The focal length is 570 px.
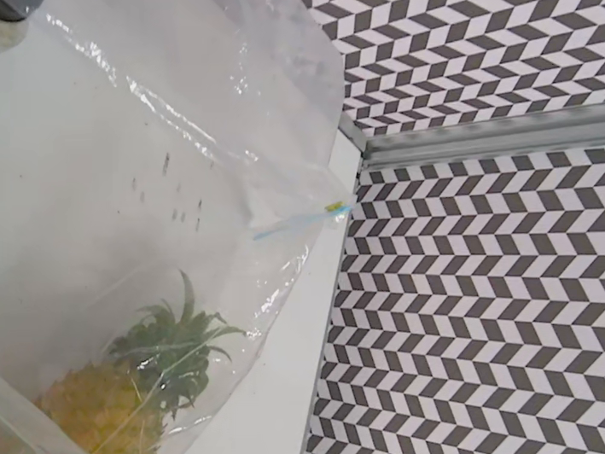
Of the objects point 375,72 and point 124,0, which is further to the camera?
point 375,72

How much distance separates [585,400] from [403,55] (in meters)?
0.394

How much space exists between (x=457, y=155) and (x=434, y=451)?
1.141 ft

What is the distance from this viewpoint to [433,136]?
2.642ft

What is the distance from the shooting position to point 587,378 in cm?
64.8

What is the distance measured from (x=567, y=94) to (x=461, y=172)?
0.147 meters

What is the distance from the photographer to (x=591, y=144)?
714mm

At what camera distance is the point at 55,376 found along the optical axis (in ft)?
1.410

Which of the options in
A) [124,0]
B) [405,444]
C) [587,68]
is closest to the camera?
[124,0]

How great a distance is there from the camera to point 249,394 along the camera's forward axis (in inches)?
26.26

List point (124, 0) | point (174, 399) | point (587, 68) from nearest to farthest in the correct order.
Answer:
point (174, 399) < point (124, 0) < point (587, 68)

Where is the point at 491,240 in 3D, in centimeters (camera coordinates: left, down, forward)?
(-22.3, 2.3, 75.3)

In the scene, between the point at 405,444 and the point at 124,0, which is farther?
the point at 405,444

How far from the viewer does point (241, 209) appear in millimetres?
650

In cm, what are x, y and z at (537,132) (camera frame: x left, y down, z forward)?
(-26.1, -9.2, 73.7)

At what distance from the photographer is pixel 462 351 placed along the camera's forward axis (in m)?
0.727

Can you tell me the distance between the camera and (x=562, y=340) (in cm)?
67.3

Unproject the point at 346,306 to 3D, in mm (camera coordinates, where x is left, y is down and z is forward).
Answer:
(-58, 113, 831)

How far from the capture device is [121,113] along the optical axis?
1.667 feet

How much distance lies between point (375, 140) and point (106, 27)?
445 mm

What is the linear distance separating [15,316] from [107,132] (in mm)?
170

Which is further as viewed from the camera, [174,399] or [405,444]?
[405,444]

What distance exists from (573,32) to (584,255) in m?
0.222
